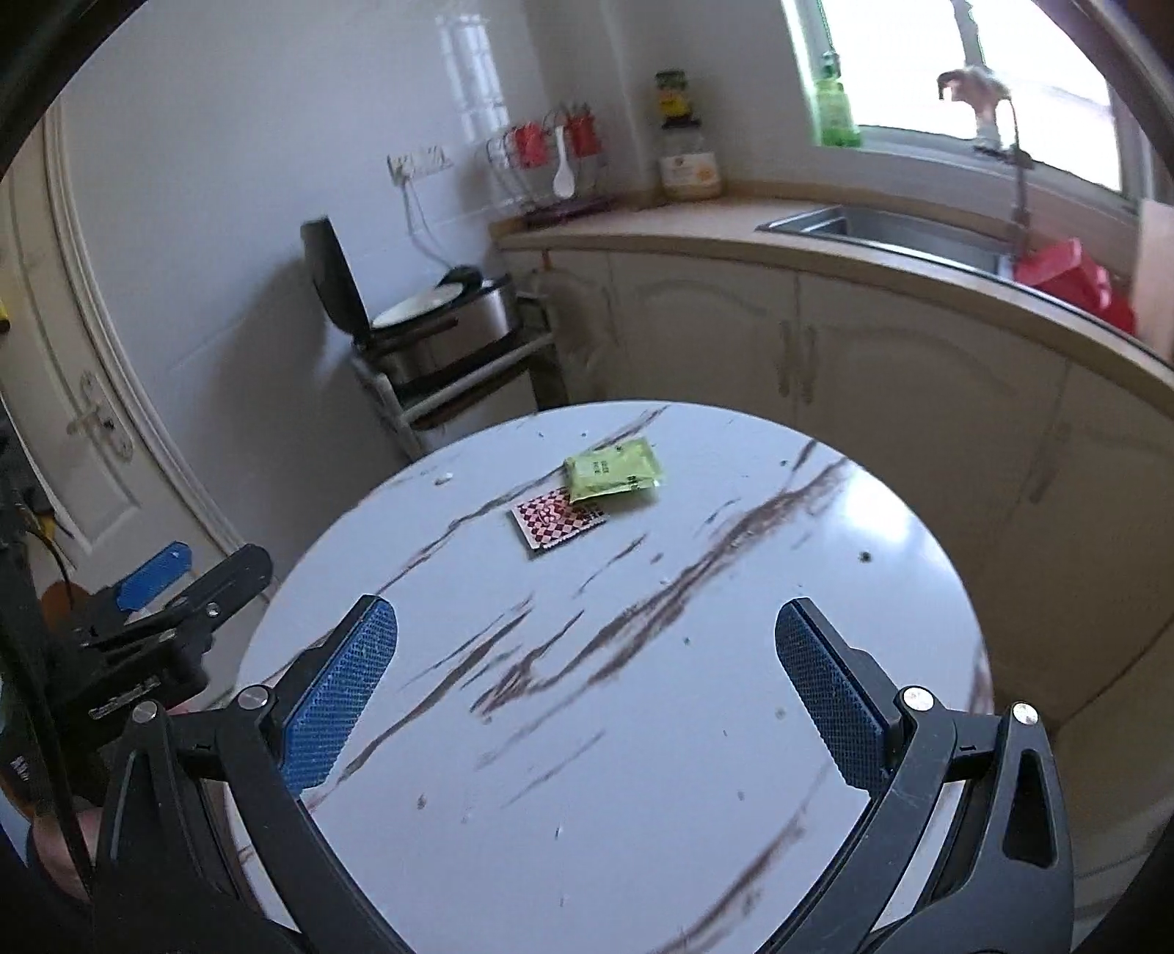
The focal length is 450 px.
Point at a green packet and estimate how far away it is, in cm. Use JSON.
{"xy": [621, 468], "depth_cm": 39.1}
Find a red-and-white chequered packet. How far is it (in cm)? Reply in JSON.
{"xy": [548, 518], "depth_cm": 37.8}
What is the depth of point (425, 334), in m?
0.89
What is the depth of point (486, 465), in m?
0.46
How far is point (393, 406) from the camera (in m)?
0.92
